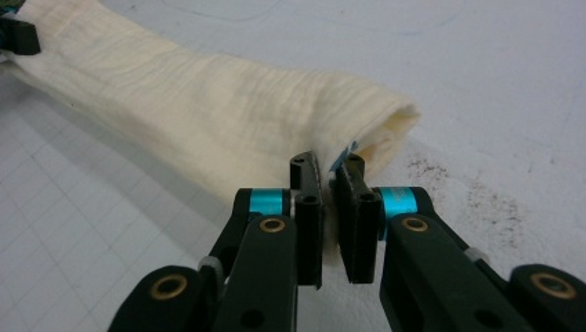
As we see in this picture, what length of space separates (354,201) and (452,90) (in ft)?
0.389

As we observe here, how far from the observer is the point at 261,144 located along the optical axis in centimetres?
14.0

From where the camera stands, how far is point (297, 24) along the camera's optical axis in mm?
225

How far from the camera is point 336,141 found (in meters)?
0.107

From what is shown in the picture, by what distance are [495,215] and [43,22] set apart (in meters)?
0.322

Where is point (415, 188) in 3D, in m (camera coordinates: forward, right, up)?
(0.084, 0.034, -0.006)

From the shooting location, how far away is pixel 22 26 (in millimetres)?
217

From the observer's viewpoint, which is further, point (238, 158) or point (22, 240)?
point (22, 240)

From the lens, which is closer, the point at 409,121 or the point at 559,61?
the point at 409,121

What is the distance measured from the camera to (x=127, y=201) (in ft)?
0.548

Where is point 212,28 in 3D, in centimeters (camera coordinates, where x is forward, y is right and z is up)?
(24.9, -6.7, 11.4)

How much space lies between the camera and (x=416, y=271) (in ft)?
0.185

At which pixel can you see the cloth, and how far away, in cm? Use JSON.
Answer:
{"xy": [208, 111], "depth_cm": 16.0}

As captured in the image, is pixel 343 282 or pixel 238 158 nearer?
pixel 343 282

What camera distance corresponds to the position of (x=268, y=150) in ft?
0.450

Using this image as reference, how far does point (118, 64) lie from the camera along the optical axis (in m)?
0.196

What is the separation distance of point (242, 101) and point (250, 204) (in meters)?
0.083

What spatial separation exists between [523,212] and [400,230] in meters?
0.085
